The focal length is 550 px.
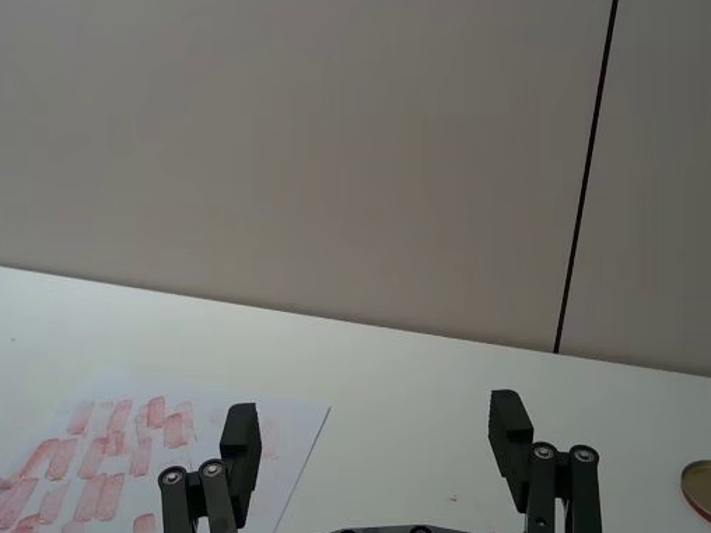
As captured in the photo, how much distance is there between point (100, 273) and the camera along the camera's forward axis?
0.647 m

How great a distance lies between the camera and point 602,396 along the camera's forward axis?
0.463 meters

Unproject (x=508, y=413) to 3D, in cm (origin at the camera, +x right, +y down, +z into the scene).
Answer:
(4.4, 4.2, 15.6)

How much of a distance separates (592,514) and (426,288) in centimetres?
42.7

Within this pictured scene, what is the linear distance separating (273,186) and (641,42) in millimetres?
341

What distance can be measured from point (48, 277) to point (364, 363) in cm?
39.5

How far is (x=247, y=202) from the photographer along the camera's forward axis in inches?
22.24

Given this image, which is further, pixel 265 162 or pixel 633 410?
pixel 265 162

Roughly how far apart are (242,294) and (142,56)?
0.850 feet

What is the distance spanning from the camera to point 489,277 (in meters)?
0.526

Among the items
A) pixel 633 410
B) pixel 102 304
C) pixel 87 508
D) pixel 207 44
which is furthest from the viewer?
pixel 102 304

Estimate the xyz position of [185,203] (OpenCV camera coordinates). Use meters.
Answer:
(-0.180, -0.067, 0.585)

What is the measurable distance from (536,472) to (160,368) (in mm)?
418

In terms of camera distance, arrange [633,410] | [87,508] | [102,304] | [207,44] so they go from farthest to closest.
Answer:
[102,304], [207,44], [633,410], [87,508]

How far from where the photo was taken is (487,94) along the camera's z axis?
1.525ft

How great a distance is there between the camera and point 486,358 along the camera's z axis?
0.513 metres

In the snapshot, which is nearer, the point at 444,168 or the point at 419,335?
the point at 444,168

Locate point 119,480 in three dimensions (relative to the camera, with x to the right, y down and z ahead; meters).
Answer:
(-0.161, 0.147, 0.374)

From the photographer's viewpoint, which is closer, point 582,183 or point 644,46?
point 644,46

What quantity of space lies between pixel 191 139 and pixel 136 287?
195mm

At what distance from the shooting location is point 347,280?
0.568m

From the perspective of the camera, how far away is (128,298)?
602 millimetres

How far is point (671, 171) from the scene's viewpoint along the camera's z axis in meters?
0.448
